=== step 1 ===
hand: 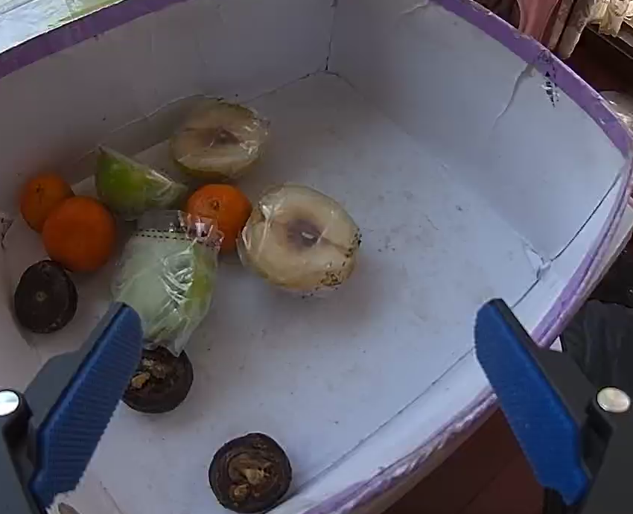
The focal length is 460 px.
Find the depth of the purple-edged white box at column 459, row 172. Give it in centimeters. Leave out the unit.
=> 30.4
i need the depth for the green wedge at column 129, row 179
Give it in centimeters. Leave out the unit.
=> 23.1
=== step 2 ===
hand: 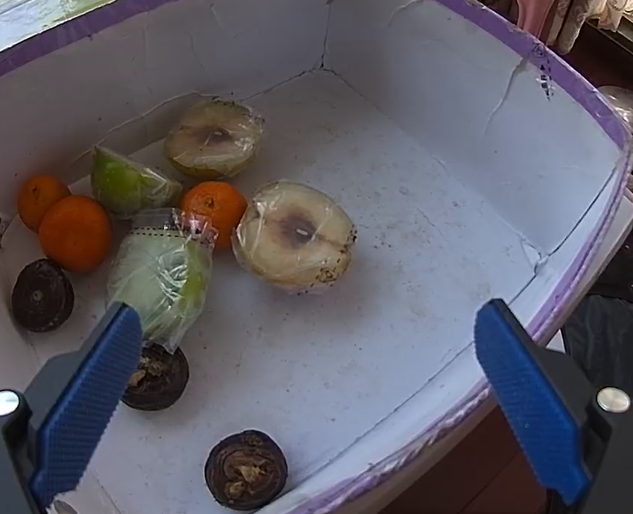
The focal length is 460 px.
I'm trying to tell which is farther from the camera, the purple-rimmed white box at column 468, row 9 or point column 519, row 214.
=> point column 519, row 214
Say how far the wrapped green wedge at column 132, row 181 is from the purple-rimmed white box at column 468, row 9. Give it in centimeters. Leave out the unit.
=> 21.9
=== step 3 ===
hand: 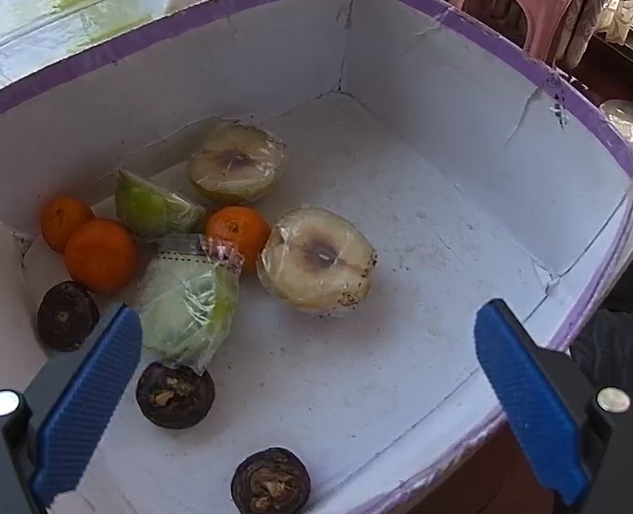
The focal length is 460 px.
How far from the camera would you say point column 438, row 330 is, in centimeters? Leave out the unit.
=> 26.3
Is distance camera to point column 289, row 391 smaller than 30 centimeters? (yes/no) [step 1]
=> yes
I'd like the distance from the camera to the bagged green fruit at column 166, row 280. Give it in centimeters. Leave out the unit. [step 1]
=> 21.1
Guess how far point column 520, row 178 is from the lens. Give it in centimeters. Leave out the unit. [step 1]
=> 26.7
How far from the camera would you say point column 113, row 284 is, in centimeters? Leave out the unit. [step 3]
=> 24.2
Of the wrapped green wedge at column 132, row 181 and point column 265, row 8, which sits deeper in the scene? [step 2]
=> point column 265, row 8
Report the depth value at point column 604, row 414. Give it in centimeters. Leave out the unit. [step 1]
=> 6.7
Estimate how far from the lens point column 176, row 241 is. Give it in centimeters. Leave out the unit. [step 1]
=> 21.7
